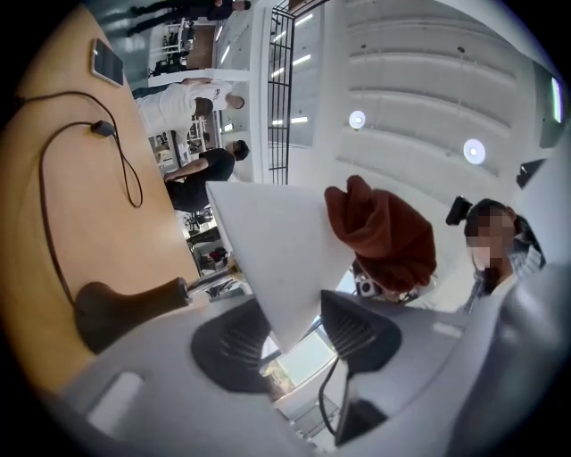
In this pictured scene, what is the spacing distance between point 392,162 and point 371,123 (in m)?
1.116

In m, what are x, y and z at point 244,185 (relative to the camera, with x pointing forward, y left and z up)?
(0.111, 0.039, 0.037)

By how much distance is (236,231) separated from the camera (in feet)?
0.303

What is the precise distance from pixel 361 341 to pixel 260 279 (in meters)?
0.079

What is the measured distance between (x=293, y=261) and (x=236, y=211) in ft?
0.192

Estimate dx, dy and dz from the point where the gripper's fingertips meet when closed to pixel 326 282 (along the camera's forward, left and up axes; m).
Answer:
(0.007, -0.026, 0.002)

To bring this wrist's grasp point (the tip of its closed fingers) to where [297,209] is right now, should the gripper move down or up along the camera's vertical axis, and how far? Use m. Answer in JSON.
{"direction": "up", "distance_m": 0.070}

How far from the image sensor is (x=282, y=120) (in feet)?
10.900

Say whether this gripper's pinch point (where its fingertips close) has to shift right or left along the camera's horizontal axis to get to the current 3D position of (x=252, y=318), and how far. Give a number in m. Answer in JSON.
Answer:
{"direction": "left", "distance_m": 0.033}

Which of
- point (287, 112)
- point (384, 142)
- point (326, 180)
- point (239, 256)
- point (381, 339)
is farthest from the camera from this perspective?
point (326, 180)

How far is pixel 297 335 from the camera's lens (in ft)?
0.322

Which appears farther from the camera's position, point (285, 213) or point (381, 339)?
point (285, 213)

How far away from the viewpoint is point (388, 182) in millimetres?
2787

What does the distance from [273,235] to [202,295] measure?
2.075 ft

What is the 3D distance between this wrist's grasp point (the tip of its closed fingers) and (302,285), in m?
0.009

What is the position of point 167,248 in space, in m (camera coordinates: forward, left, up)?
(0.356, 0.413, -0.072)

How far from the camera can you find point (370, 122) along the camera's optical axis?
8.298 ft

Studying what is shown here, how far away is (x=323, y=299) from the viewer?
0.340 feet

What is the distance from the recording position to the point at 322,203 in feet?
0.471

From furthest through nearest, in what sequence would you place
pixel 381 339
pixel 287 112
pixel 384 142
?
pixel 287 112, pixel 384 142, pixel 381 339

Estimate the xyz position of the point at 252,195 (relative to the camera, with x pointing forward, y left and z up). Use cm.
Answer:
(10.9, 3.2, 2.6)

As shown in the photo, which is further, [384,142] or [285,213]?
[384,142]

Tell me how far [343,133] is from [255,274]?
14.362 ft

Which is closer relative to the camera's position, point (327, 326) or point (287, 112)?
point (327, 326)

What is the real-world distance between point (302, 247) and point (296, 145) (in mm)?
4923

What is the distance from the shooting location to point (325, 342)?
255.3cm

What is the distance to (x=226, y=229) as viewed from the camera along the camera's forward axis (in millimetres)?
89
